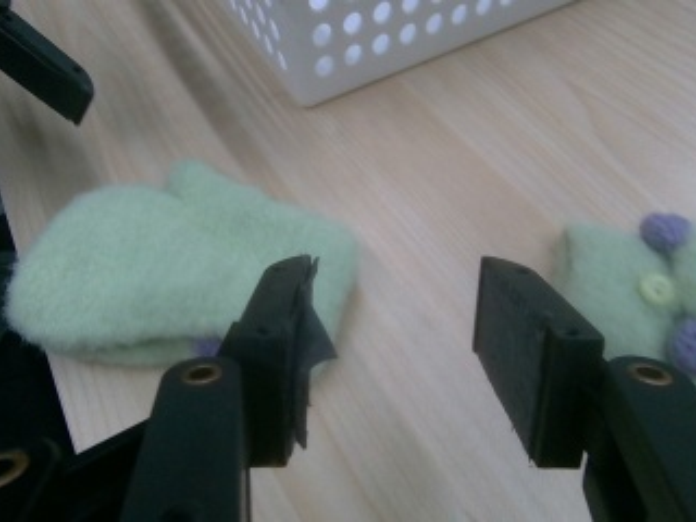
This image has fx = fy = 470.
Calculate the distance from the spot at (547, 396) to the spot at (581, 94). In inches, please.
8.1 inches

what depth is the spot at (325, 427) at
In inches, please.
6.0 inches

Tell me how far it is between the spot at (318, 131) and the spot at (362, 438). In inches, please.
5.5 inches

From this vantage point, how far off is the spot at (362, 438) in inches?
5.9 inches

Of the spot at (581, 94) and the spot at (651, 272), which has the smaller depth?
the spot at (651, 272)

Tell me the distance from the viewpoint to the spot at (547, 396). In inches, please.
2.9 inches

